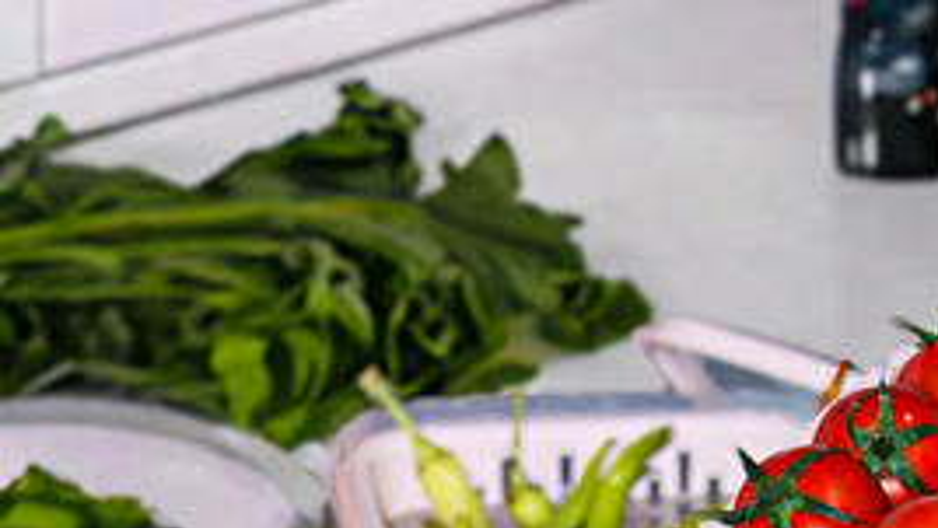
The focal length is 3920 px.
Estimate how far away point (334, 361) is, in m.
1.780
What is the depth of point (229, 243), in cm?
190.1
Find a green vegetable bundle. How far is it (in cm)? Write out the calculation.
Position in the image: (526, 498)
Edges: (362, 389), (698, 526)
Span in the image = sqrt((698 - 362)^2 + (526 - 389)^2) = 363 px
Real span ≈ 13.8 cm
Depth = focal length * real span / span in the image = 3920 * 13.8 / 363 = 149.0 cm
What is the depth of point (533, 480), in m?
1.541
